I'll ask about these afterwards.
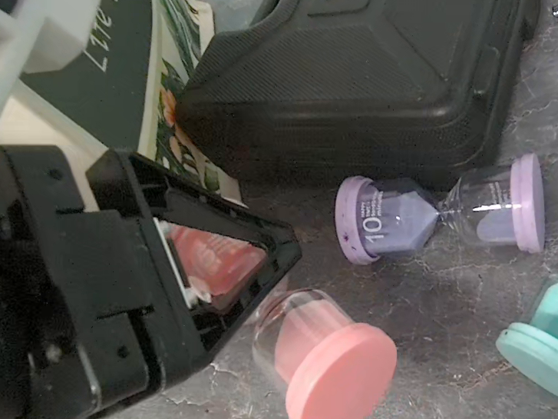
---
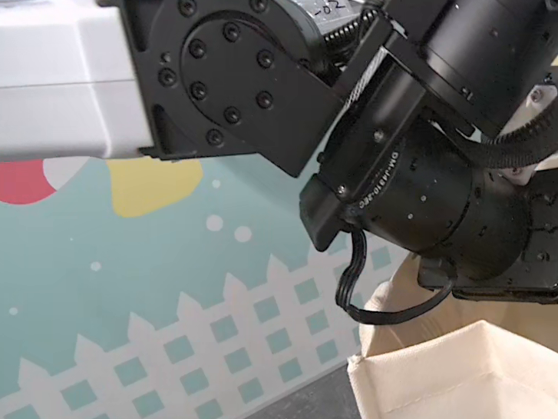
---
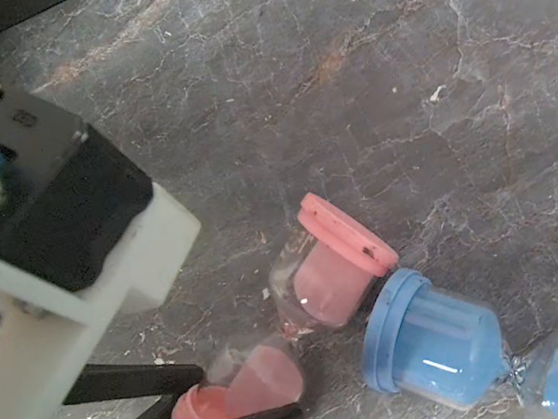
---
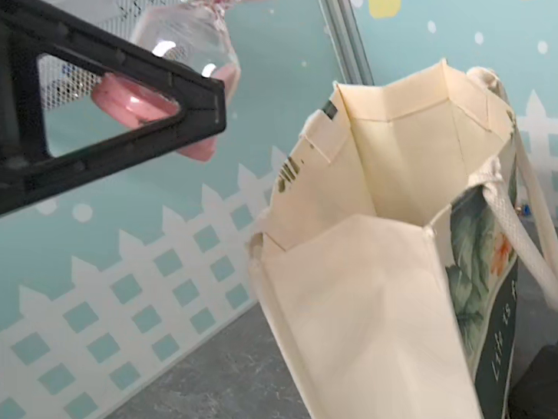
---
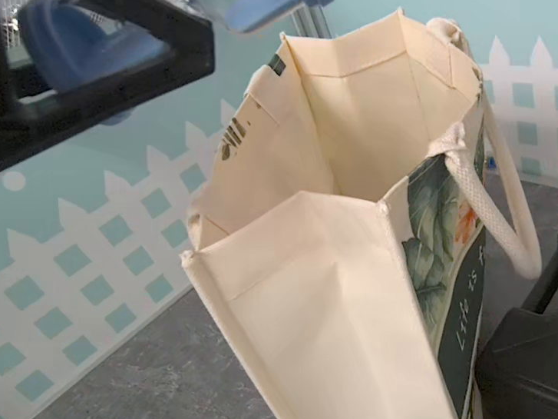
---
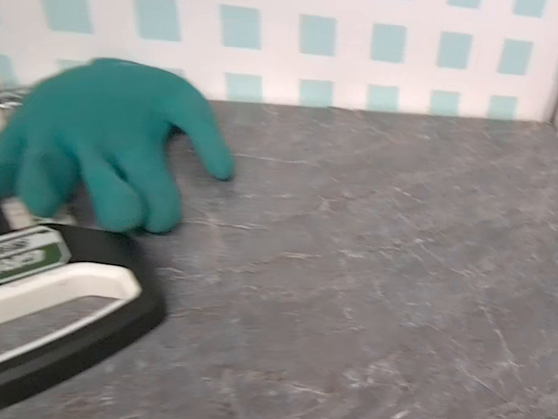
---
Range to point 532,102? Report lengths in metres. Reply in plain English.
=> Its depth is about 0.482m.
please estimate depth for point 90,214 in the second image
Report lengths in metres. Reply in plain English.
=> Point 90,214 in the second image sits about 0.684m away.
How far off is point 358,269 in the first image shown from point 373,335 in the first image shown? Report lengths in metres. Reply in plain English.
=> 0.111m or so.
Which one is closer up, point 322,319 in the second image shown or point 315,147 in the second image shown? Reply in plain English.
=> Point 315,147 in the second image shown, it seems.
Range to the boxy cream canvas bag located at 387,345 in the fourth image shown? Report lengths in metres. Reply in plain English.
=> 0.307m or so.
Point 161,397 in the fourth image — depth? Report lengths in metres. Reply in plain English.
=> Its depth is about 0.682m.
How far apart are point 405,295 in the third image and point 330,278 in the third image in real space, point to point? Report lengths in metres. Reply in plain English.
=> Straight line: 0.036m.
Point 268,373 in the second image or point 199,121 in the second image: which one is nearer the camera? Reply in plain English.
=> That's point 199,121 in the second image.
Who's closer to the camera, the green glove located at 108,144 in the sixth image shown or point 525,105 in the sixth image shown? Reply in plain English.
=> Going with the green glove located at 108,144 in the sixth image shown.
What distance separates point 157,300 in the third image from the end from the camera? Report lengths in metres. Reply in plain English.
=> It's roughly 0.794m from the lens.
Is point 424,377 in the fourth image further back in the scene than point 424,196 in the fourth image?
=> No
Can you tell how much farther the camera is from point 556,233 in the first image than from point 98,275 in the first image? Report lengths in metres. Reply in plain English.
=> 0.085m.
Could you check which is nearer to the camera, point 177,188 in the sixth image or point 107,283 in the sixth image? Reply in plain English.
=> Pretty sure it's point 107,283 in the sixth image.
